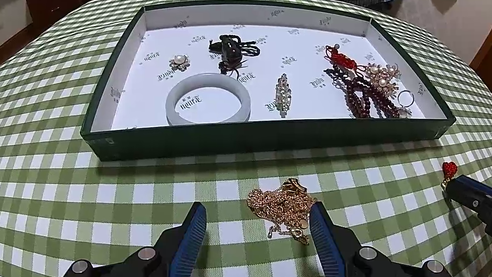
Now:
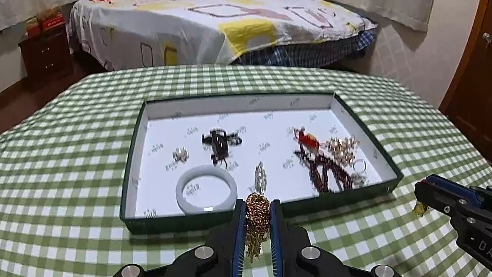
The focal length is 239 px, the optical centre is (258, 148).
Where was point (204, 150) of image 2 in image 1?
[210, 59]
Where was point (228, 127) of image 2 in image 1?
[243, 37]
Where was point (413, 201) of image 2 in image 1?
[458, 155]
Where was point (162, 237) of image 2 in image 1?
[140, 165]
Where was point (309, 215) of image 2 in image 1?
[346, 148]
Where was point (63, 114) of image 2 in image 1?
[54, 37]
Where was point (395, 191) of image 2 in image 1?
[441, 138]
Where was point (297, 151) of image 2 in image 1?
[329, 69]
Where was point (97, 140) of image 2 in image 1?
[83, 55]
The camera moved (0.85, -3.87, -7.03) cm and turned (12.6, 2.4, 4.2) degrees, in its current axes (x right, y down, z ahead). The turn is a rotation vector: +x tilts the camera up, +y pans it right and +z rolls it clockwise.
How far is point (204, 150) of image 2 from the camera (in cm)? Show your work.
Same point in image 1: (210, 59)
Lens distortion: too large to triangulate
Depth ≈ 31.3 cm
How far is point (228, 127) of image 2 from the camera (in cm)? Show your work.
Same point in image 1: (243, 37)
Lens distortion: too large to triangulate
Depth ≈ 35.3 cm
